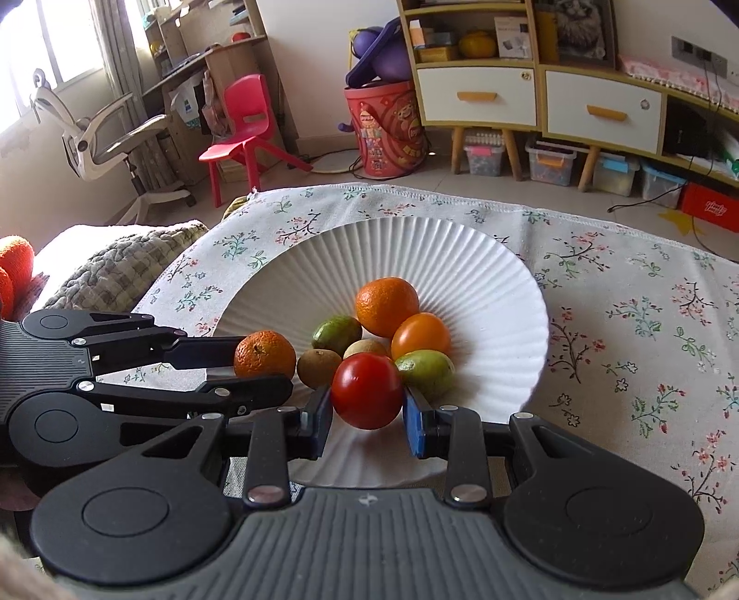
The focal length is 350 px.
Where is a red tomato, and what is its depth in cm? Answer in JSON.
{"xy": [368, 384], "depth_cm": 13.0}
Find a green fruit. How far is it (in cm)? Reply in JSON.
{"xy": [427, 371], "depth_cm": 16.1}
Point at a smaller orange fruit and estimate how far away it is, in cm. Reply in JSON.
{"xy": [265, 353], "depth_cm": 17.6}
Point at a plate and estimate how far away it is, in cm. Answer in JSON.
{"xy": [468, 280], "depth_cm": 22.4}
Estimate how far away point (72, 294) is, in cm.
31.6
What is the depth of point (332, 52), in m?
1.134
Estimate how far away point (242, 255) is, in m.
0.350
